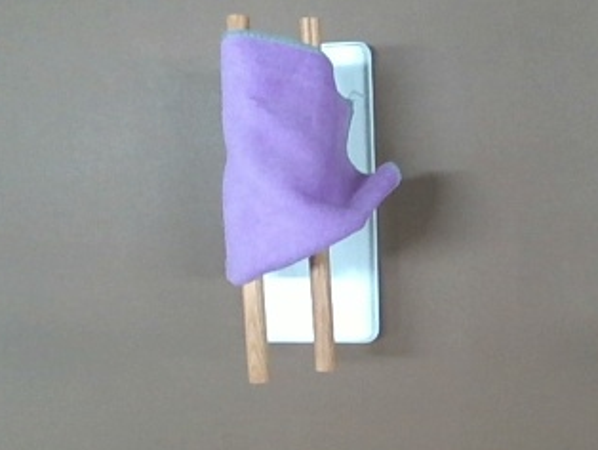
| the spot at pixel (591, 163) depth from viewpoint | 55 cm |
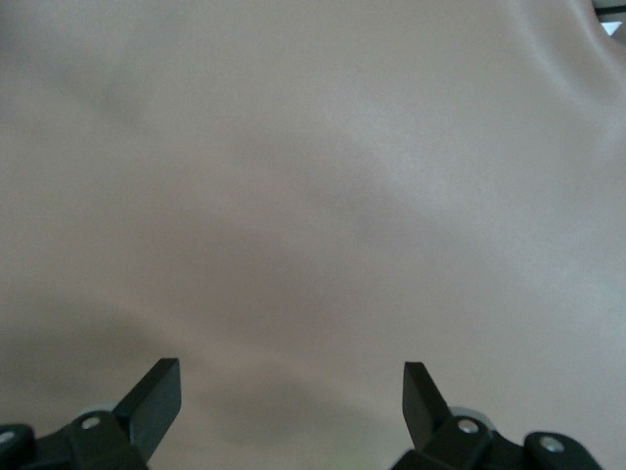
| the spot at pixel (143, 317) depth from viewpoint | 45 cm |
